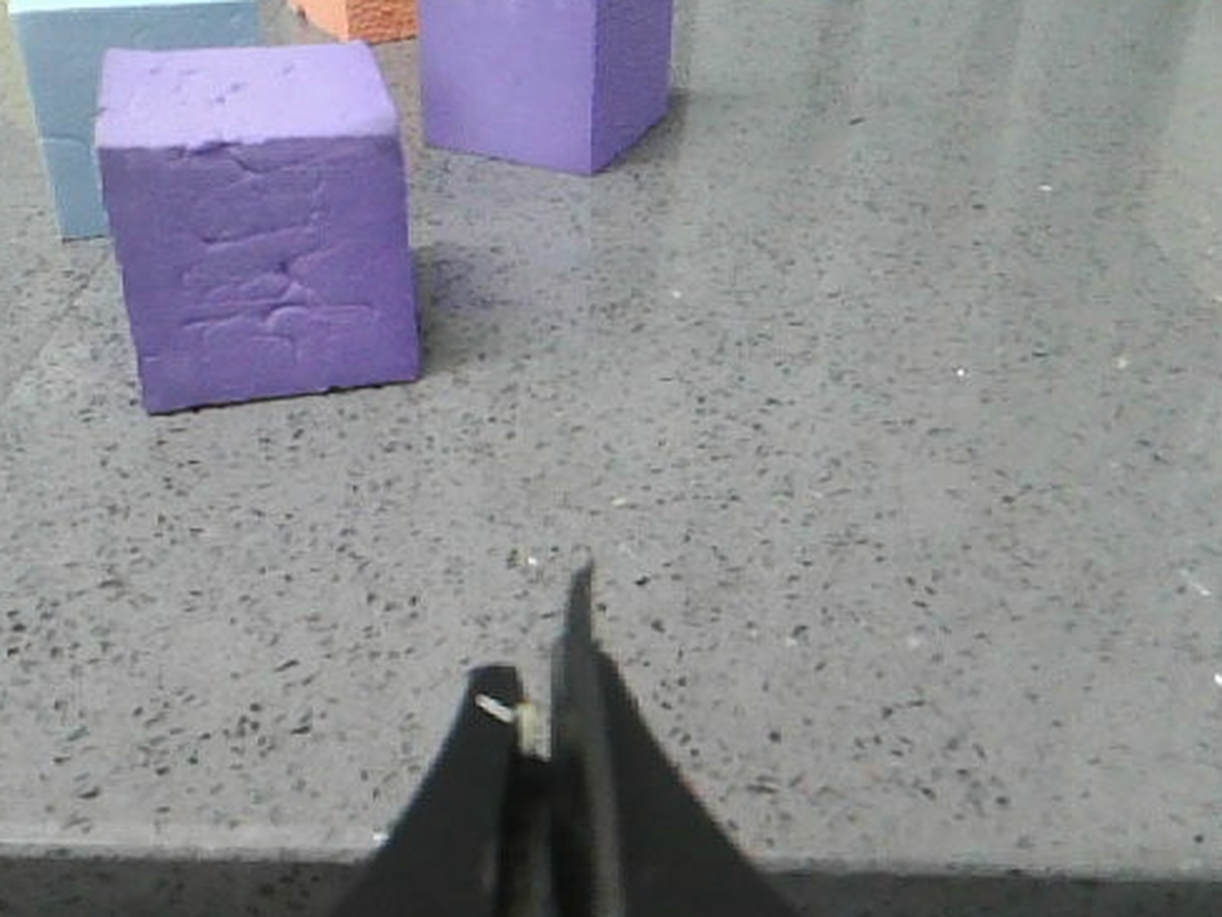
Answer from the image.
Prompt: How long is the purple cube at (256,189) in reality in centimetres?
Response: 8.1 cm

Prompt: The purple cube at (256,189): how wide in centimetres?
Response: 5.7 cm

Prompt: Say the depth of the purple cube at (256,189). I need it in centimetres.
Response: 24.2 cm

